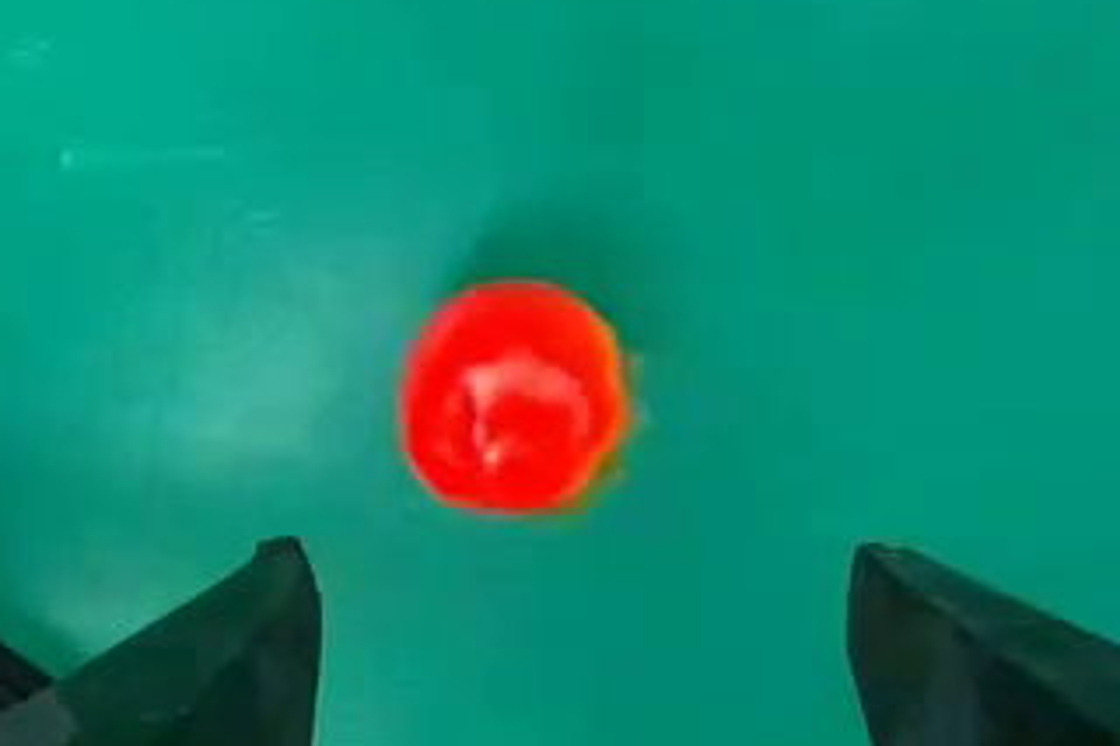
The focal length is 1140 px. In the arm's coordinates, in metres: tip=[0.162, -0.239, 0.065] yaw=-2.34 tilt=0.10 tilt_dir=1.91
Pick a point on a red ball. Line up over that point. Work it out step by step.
Red ball: pixel (512, 397)
Going straight down, the gripper lands at: (580, 410)
Error right in the picture ≈ -0.008 m
Error up in the picture ≈ 0.002 m
Picture right, in the arm's axes = (cos(yaw), sin(yaw)) = (cos(-2.34), sin(-2.34)) = (-0.696, -0.718)
Picture up, in the arm's axes = (-sin(yaw), cos(yaw)) = (0.718, -0.696)
Move = error right × picture right + error up × picture up = -0.008 × (-0.696, -0.718) + 0.002 × (0.718, -0.696) = (0.007, 0.004) m
Target = tip + move = (0.162, -0.239) + (0.007, 0.004) = (0.169, -0.235) m
Length of the move = √(0.007² + 0.004²) = 0.008 m
Lined up to begin with (within 0.02 m)? 0.008 < 0.02, so yes
